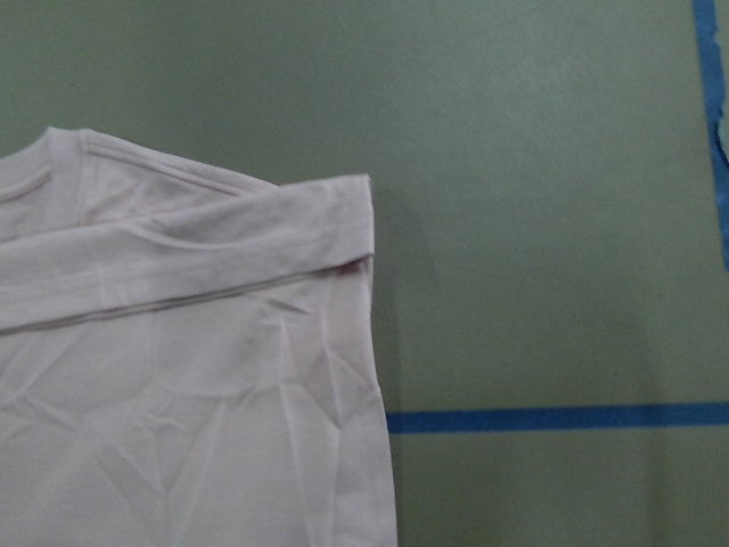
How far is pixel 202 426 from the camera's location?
25.0 cm

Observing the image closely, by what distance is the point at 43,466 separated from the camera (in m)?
0.257

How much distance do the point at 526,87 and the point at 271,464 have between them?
21.7 cm

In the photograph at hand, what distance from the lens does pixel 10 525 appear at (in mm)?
254

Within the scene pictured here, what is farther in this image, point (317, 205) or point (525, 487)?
point (317, 205)

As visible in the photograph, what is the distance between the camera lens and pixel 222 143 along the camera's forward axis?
0.889 ft

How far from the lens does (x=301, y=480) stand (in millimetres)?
242

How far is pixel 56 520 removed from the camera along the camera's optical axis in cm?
25.1

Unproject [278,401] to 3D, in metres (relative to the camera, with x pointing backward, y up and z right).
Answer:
(-0.245, -0.060, -0.041)

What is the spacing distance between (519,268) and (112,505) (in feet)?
0.730

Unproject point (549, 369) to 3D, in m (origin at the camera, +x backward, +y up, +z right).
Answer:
(-0.236, -0.044, 0.082)

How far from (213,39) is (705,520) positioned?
12.77 inches

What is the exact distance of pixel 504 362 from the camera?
0.782 feet

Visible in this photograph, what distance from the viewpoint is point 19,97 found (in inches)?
11.43

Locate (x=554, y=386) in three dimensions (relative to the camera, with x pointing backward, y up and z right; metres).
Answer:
(-0.234, -0.051, 0.084)

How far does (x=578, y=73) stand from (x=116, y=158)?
0.777ft

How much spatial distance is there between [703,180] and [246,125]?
21.9cm

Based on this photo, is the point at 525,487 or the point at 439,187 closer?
the point at 525,487

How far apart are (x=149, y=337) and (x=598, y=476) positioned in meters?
0.217

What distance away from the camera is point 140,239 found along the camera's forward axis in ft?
0.879

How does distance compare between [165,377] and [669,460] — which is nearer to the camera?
[669,460]
